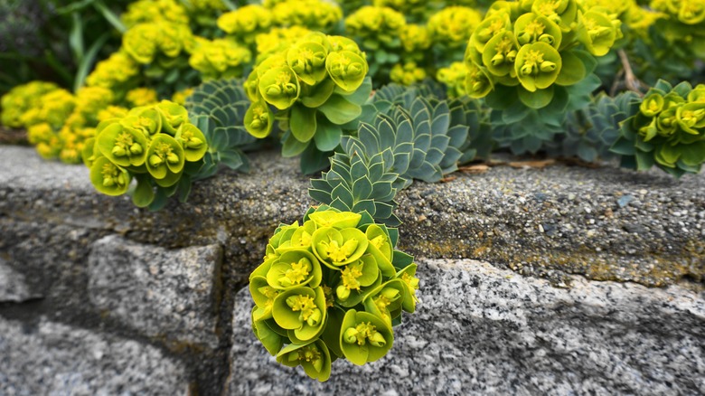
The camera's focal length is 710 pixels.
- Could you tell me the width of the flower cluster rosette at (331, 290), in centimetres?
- 8.4 centimetres.
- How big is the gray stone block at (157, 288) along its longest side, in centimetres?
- 9.8 centimetres.
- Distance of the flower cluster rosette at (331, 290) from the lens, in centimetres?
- 37.3 centimetres.
